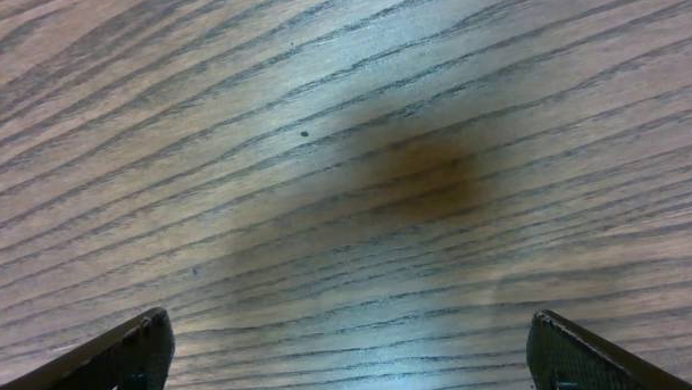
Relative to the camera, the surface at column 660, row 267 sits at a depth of 11.6 cm.
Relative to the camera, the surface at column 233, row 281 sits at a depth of 13.6 cm.
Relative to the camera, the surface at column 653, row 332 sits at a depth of 12.0 cm.
